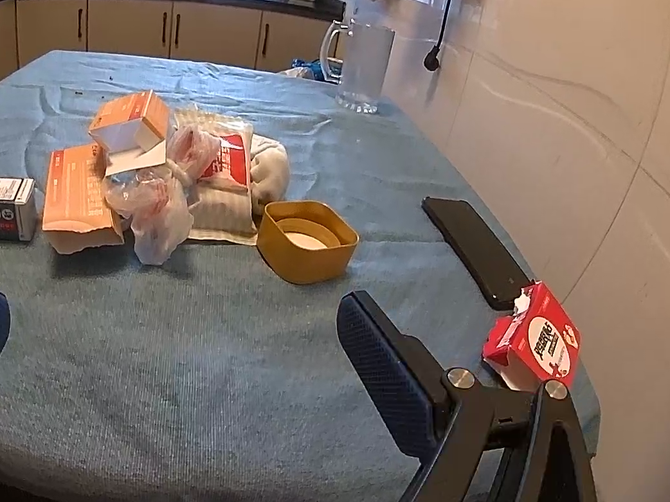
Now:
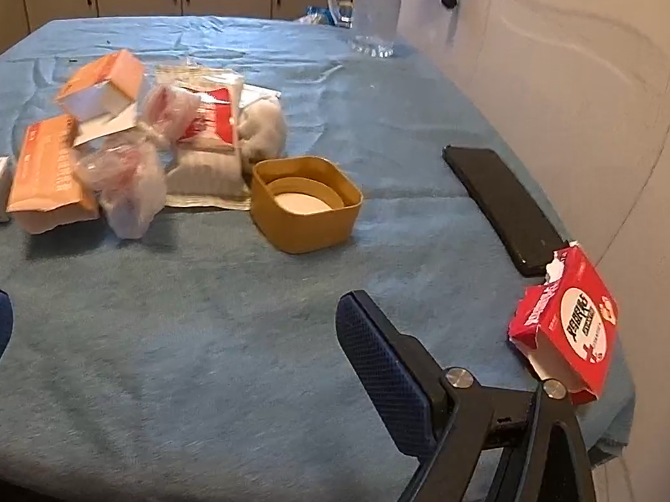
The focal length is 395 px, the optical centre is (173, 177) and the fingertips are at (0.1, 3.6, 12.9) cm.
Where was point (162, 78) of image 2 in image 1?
[181, 120]
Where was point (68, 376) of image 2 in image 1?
[106, 385]
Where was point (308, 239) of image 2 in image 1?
[311, 272]
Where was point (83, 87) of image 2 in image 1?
[115, 122]
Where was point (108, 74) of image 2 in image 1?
[141, 112]
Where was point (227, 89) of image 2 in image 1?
[240, 135]
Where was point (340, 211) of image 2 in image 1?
[339, 249]
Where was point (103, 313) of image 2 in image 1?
[133, 330]
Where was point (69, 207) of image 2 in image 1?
[101, 231]
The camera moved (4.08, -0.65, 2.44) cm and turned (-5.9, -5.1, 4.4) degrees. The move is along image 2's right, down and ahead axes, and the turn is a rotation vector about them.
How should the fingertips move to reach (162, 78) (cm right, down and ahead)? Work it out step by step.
Match in image 1: (181, 120)
Lens distortion: small
Corrected for the turn = (181, 120) rotated by (5.9, 5.1, -4.4) degrees = (211, 75)
Shift in x = 211 - 162 = 49 px
Pixels from centre = 211 - 173 = 38 px
Depth = (focal length * move right - pixels from centre * move ahead) / shift = (395 * 4.08 - 38 * 2.44) / 49 = (1611.6 - 92.72) / 49 = 1518.88 / 49 = 31.0 cm
Right of the camera ~ -0.9 cm
Down from the camera ~ -8.0 cm
From the fingertips = (right, down, depth) - fingertips = (-0.9, -8.0, 31.0) - (0.1, 3.6, 12.9) = (-1.0, -11.6, 18.1) cm
Between the fingers? no
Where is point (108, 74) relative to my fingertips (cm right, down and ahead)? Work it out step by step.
Match in image 1: (141, 112)
Lens distortion: small
Corrected for the turn = (141, 112) rotated by (5.9, 5.1, -4.4) degrees = (169, 71)
Shift in x = 169 - 108 = 61 px
Pixels from centre = 169 - 173 = -4 px
Depth = (focal length * move right - pixels from centre * move ahead) / shift = (395 * 4.08 - (-4) * 2.44) / 61 = (1611.6 - (-9.76)) / 61 = 1621.36 / 61 = 26.6 cm
Right of the camera ~ -4.5 cm
Down from the camera ~ -7.1 cm
From the fingertips = (right, down, depth) - fingertips = (-4.5, -7.1, 26.6) - (0.1, 3.6, 12.9) = (-4.6, -10.7, 13.7) cm
Between the fingers? no
